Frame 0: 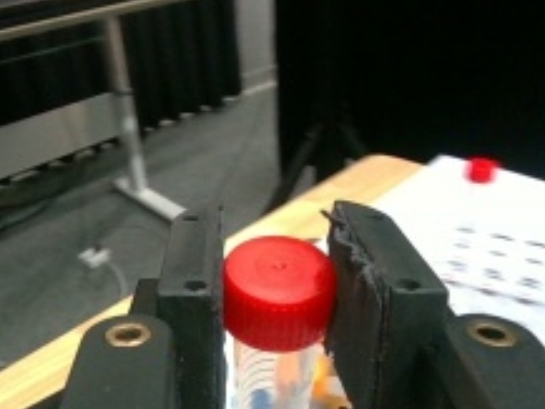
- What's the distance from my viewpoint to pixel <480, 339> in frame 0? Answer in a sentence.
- Along the camera's viewing axis, pixel <480, 339> in frame 0 is 70 mm out.
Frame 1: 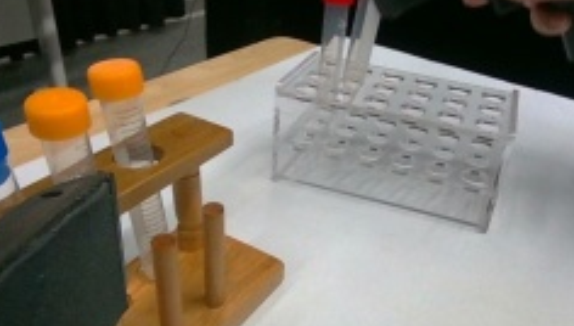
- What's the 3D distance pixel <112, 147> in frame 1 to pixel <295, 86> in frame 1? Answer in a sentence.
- The distance from pixel <112, 147> in frame 1 to pixel <295, 86> in frame 1 is 153 mm.
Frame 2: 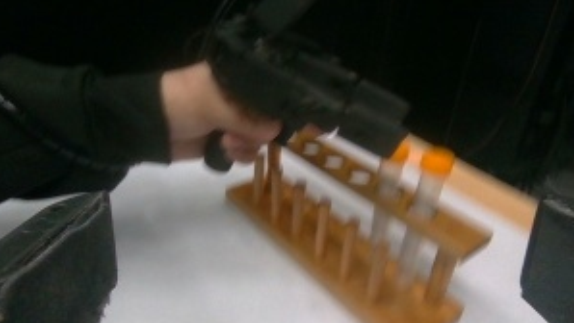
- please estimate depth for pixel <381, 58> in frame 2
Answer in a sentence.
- From where the picture was taken, pixel <381, 58> in frame 2 is about 1616 mm away.
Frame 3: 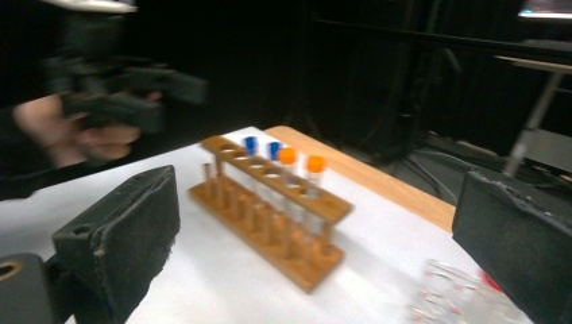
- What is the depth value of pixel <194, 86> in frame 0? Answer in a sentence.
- Relative to the camera, pixel <194, 86> in frame 0 sits at a depth of 2567 mm.
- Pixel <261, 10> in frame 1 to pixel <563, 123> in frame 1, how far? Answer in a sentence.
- In the real scene, pixel <261, 10> in frame 1 and pixel <563, 123> in frame 1 are separated by 1232 mm, point to point.
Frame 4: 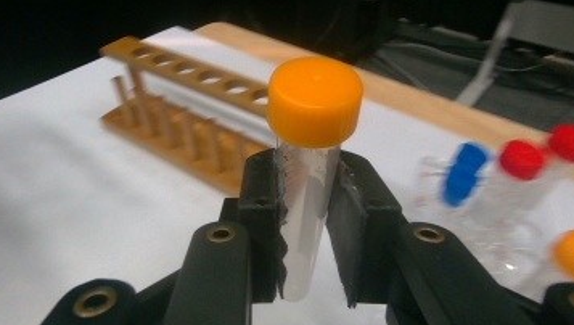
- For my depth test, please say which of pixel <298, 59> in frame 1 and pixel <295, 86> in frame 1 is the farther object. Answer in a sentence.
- From the camera's viewpoint, the farther of pixel <298, 59> in frame 1 and pixel <295, 86> in frame 1 is pixel <298, 59> in frame 1.
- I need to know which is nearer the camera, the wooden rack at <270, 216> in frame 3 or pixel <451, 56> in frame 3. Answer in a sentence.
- Between pixel <451, 56> in frame 3 and the wooden rack at <270, 216> in frame 3, the nearer to the camera turns out to be the wooden rack at <270, 216> in frame 3.
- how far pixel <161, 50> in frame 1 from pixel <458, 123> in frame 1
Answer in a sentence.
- The estimated distance from pixel <458, 123> in frame 1 to pixel <161, 50> in frame 1 is 2205 mm.
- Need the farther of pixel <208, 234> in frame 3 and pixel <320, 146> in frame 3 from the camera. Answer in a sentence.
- When pixel <208, 234> in frame 3 and pixel <320, 146> in frame 3 are compared by camera distance, the farther is pixel <320, 146> in frame 3.
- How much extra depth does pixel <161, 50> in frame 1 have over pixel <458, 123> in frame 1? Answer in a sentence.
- Relative to the camera, pixel <161, 50> in frame 1 is deeper than pixel <458, 123> in frame 1 by 2052 mm.
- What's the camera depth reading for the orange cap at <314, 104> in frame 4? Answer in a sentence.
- Relative to the camera, the orange cap at <314, 104> in frame 4 sits at a depth of 60 mm.
